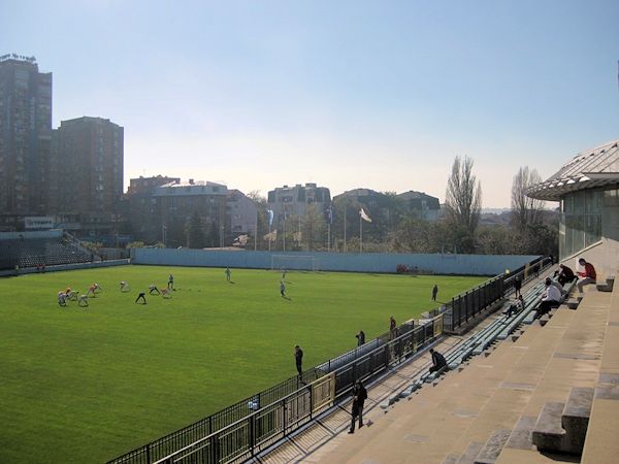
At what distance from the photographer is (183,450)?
11.2 m

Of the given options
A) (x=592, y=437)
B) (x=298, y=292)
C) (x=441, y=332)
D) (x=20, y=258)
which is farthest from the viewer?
(x=20, y=258)

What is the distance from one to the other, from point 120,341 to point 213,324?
5.87 meters

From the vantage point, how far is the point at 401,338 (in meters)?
22.4

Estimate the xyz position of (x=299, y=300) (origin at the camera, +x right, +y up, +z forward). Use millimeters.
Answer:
(-674, -4716, 40656)

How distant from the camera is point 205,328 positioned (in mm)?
29609

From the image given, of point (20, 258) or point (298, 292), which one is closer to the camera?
point (298, 292)

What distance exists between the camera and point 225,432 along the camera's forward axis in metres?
13.1

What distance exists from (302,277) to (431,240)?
24374 mm

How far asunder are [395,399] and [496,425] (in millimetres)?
7775

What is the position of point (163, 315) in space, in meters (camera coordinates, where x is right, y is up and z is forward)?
(-8.39, -4.77, 34.00)

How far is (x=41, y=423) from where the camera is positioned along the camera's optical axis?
49.8 feet

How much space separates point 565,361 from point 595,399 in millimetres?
4596

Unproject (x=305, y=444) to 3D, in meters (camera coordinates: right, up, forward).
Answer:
(-0.08, -4.99, 13.86)

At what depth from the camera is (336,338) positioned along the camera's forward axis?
27.0 meters

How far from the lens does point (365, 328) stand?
3000 centimetres

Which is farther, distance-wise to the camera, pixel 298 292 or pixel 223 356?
pixel 298 292

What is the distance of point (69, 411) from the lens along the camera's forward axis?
634 inches

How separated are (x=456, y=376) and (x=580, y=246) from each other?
17084 mm

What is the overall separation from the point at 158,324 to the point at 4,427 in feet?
52.2

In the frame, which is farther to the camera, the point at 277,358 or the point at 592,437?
the point at 277,358

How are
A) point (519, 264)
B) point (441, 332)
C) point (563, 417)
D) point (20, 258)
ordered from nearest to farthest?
point (563, 417) < point (441, 332) < point (519, 264) < point (20, 258)

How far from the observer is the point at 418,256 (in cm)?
6456
